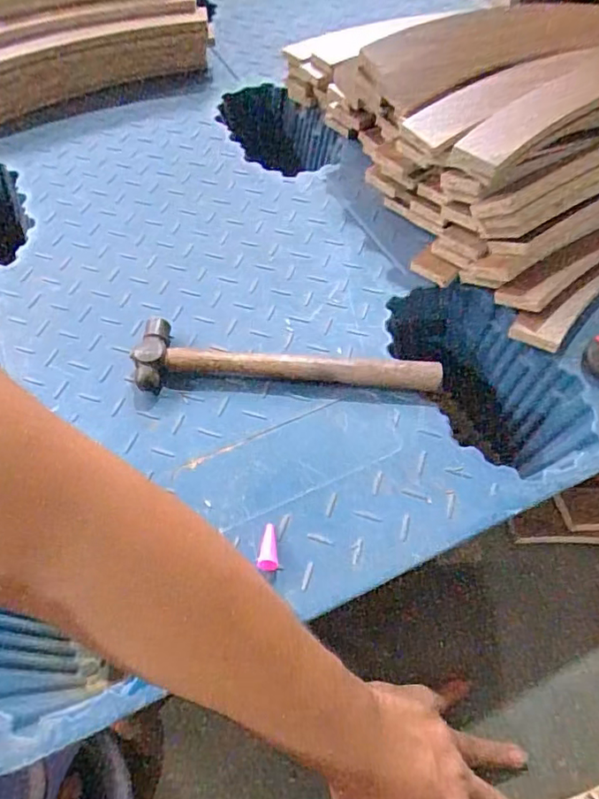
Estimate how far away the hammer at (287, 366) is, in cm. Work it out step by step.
Edge pixels: (132, 363), (439, 363)
Physical size across the line of sight ~ 28.4 cm
Size in pixels = 439 - 132 = 307 px
Focal length ~ 550 px
Depth = focal length * physical size / size in pixels = 550 * 28.4 / 307 = 50.9 cm
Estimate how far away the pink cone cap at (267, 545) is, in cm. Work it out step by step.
Edge pixels: (267, 523), (267, 573)
Physical size across the line of sight ~ 3.8 cm
Size in pixels = 573 - 523 = 50 px
Depth = focal length * physical size / size in pixels = 550 * 3.8 / 50 = 41.8 cm
